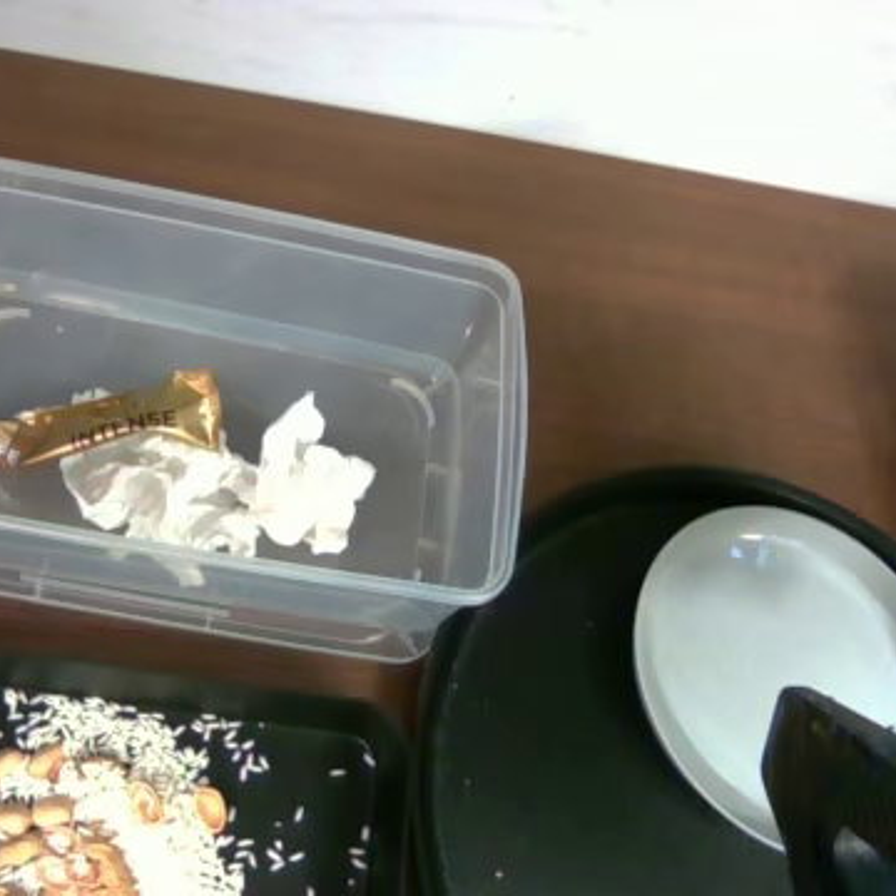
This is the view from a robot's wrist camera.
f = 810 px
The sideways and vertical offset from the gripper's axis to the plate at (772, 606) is 23 cm right and 21 cm down.
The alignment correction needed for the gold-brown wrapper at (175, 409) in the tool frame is 10 cm left and 9 cm down.
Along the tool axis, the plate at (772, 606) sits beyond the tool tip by 31 cm.
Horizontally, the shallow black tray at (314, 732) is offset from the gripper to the left.
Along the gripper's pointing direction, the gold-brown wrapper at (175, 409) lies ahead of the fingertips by 30 cm.
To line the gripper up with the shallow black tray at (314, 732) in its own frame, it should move 3 cm left and 23 cm down.
